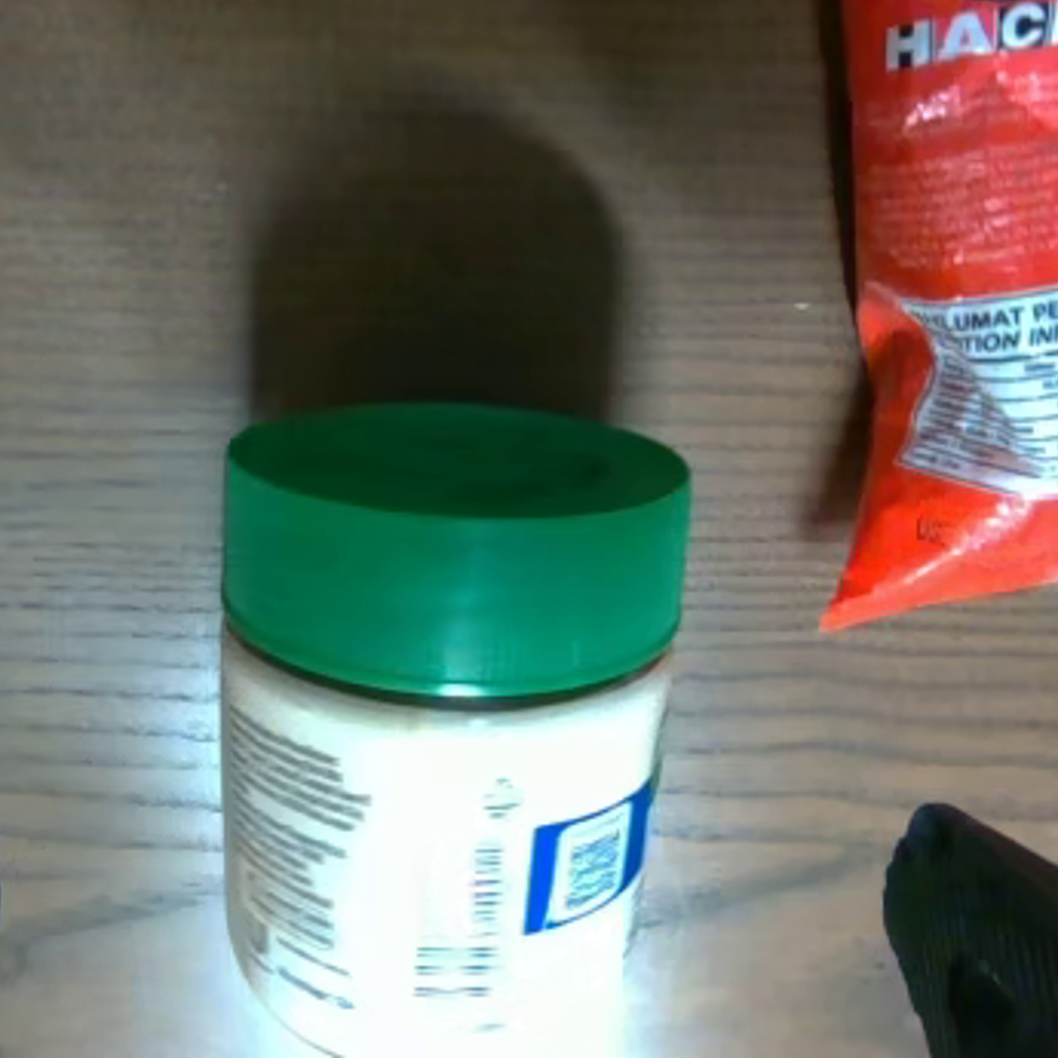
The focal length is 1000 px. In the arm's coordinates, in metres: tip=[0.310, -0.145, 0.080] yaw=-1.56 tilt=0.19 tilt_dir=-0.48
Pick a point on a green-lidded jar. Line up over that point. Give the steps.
Green-lidded jar: pixel (443, 719)
Where the gripper would land: (407, 734)
Offset right in the image ≈ 0.004 m
Offset up in the image ≈ 0.002 m
Image right, in the arm's axes = (cos(yaw), sin(yaw)) = (cos(-1.56), sin(-1.56)) = (0.011, -1.000)
Image up, in the arm's axes = (-sin(yaw), cos(yaw)) = (1.000, 0.011)
Move = offset right * image right + offset up * image up = 0.004 * (0.011, -1.000) + 0.002 * (1.000, 0.011) = (0.002, -0.004) m
Goal = tip + move = (0.310, -0.145) + (0.002, -0.004) = (0.312, -0.149) m
Length of the move = sqrt(0.002^2 + (-0.004)^2) = 0.004 m
Lined up before moving (within 0.02 m)? 0.004 < 0.02, so yes
